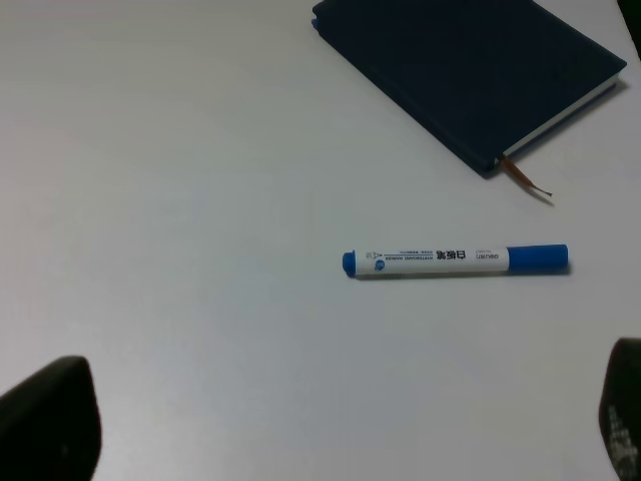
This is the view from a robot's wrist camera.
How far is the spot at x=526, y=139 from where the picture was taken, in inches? 17.4 in
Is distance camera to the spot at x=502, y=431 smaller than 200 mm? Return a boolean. false
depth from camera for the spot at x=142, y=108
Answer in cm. 47.4 cm
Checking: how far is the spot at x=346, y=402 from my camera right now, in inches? 13.6 in
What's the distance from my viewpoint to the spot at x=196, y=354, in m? 0.362 m
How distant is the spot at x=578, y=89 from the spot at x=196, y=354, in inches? 13.3 in
